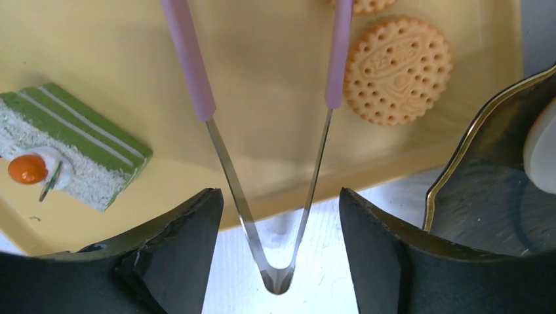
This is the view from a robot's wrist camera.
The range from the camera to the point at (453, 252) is 68 mm.
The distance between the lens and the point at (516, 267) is 40 mm.
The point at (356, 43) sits 126 mm from the camera.
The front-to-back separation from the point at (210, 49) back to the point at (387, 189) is 31 mm.
